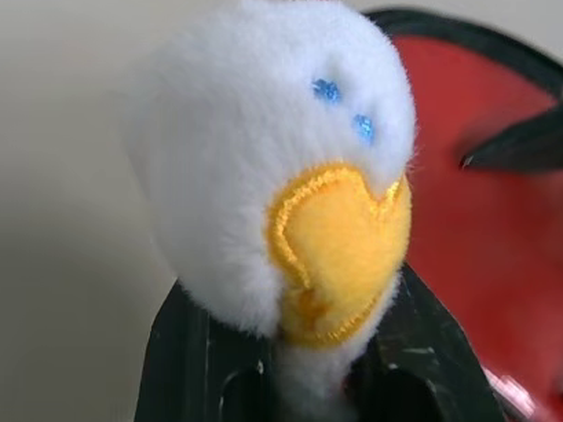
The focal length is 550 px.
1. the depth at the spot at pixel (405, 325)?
2.7 inches
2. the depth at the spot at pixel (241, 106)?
2.4 inches
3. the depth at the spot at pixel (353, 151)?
2.4 inches
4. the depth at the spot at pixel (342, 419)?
2.7 inches
